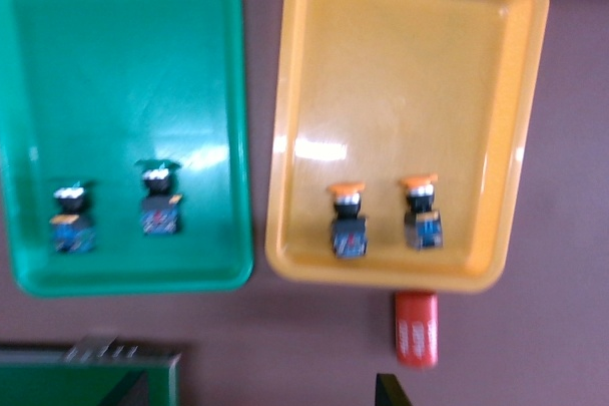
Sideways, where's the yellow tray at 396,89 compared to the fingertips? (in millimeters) 127 right
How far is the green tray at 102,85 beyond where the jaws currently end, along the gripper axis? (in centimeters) 26.7
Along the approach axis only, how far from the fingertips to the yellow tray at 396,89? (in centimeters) 27.7
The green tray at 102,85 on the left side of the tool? Yes.
